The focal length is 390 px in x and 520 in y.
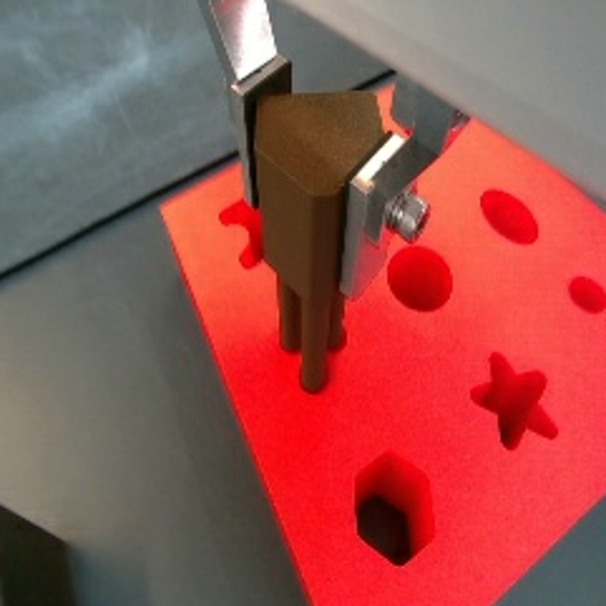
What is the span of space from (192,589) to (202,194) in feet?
0.568

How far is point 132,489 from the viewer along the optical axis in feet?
0.716

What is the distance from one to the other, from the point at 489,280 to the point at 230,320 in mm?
142

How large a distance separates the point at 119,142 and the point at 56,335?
126 millimetres

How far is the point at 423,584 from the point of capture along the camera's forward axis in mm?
151

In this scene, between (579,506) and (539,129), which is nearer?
(539,129)

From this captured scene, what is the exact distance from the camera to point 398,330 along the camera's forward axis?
0.668 ft

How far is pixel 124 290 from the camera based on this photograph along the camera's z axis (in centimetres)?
28.2

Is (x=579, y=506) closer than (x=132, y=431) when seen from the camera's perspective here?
Yes

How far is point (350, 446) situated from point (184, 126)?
0.825ft

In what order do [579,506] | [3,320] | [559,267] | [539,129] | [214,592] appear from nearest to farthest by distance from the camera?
[539,129]
[579,506]
[214,592]
[559,267]
[3,320]

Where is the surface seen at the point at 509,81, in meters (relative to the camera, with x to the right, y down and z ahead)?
(0.033, -0.027, 0.064)

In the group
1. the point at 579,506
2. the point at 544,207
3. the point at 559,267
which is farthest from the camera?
the point at 544,207

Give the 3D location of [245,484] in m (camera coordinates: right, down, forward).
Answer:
(-0.033, 0.077, 0.219)

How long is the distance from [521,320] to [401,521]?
0.100 metres

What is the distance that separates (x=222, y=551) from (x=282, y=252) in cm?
13.4

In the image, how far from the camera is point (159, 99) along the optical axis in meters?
0.321

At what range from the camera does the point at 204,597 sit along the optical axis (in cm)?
19.4

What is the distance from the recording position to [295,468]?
0.173 meters

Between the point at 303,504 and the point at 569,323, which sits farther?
the point at 569,323

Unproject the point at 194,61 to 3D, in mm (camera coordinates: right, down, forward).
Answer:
(-92, -154, 329)

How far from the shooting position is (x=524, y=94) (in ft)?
0.207

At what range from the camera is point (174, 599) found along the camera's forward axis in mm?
193
